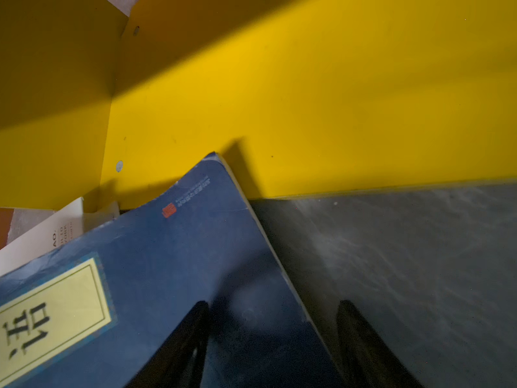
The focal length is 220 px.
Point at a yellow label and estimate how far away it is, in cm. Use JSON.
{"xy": [22, 333], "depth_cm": 10.1}
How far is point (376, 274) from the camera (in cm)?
9.4
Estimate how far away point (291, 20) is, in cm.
12.1
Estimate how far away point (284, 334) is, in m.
0.087
